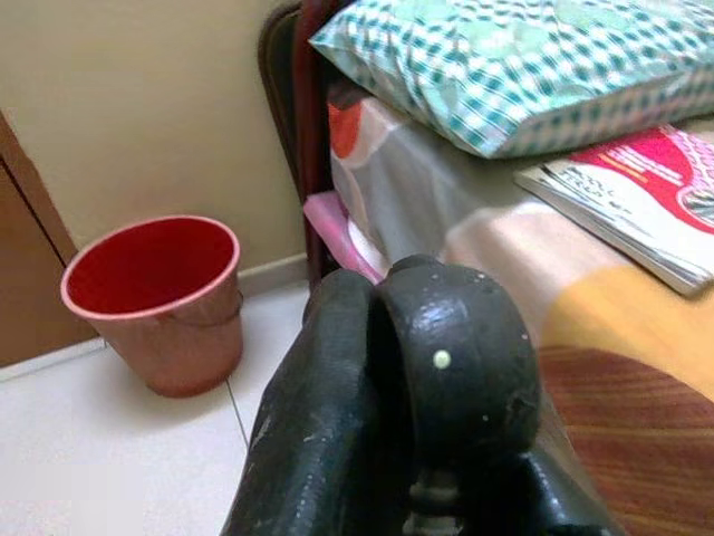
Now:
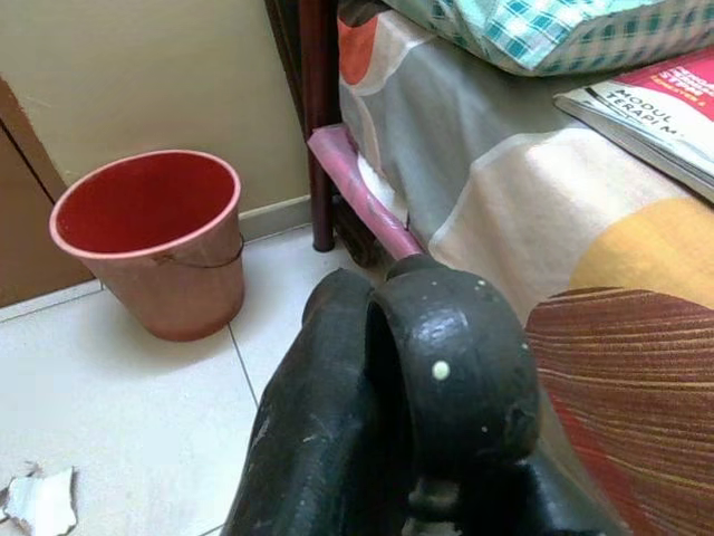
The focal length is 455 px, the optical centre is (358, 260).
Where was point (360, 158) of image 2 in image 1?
[350, 222]
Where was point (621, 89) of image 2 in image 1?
[573, 167]
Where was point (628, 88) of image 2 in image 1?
[579, 166]
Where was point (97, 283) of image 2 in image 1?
[101, 341]
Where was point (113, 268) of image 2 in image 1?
[117, 328]
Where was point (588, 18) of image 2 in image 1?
[532, 114]
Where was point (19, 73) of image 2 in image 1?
[42, 152]
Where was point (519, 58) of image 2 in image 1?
[477, 147]
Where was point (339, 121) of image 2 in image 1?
[331, 188]
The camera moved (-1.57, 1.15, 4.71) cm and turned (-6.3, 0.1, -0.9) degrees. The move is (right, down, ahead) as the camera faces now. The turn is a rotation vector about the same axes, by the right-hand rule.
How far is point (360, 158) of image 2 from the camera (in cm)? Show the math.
Match in image 1: (350, 222)
Lens distortion: small
With the camera's turn undone = (350, 222) rotated by (6.3, -0.1, 0.9) degrees = (350, 171)
Shift in y = 171 - 158 = 13 px
Pixels from centre = 171 - 260 = -89 px
Depth = (focal length * move down - pixels from centre * move ahead) / shift = (455 * 1.15 - (-89) * 4.71) / 13 = (523.25 - (-419.19)) / 13 = 942.44 / 13 = 72.5 cm
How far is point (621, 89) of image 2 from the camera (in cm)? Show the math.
Match in image 1: (573, 167)
Lens distortion: small
With the camera's turn undone = (573, 167) rotated by (6.3, -0.1, 0.9) degrees = (580, 117)
Shift in x = 580 - 621 = -41 px
Pixels from centre = 580 - 358 = 222 px
Depth = (focal length * move right - pixels from centre * move ahead) / shift = (455 * (-1.57) - 222 * 4.71) / (-41) = (-714.35 - 1045.62) / (-41) = -1759.97 / (-41) = 42.9 cm
